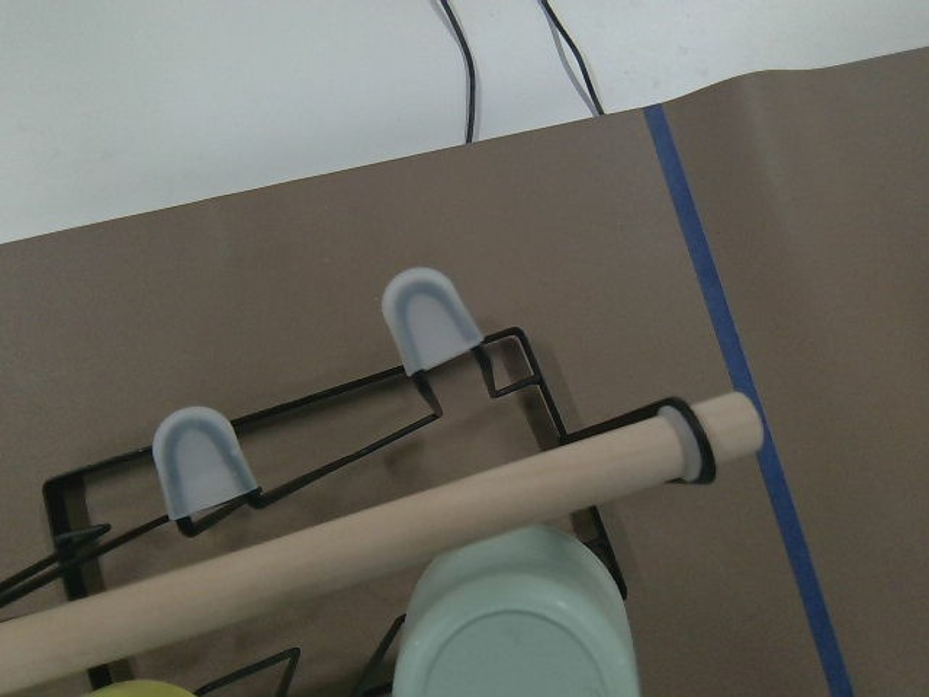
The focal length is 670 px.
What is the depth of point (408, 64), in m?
0.475
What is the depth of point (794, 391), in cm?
33.0
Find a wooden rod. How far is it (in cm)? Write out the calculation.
Pixel: (253, 581)
Endpoints: (326, 523), (346, 586)
Span in the image = √((346 - 326)² + (586 - 523)²) = 66 px
Actual span ≈ 1.3 cm
Distance from the camera = focal length × actual span / span in the image = 670 × 1.3 / 66 = 13.2 cm
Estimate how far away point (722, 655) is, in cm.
30.6
